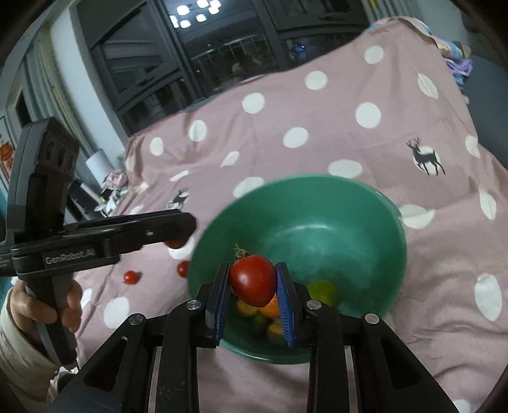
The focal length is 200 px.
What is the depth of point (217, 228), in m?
0.23
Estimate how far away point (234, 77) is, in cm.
102.4
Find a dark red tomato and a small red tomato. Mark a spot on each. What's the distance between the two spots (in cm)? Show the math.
Dark red tomato: at (253, 277), depth ≈ 10.4 cm
Small red tomato: at (131, 277), depth ≈ 30.5 cm
Gap across the image ≈ 24.2 cm
Depth gap = 30.5 - 10.4 = 20.1 cm
Distance = sqrt(gap across the image^2 + depth gap^2) = sqrt(24.2^2 + 20.1^2) = 31.5 cm
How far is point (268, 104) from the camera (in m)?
0.50
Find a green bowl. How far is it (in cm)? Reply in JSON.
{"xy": [332, 228], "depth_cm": 23.7}
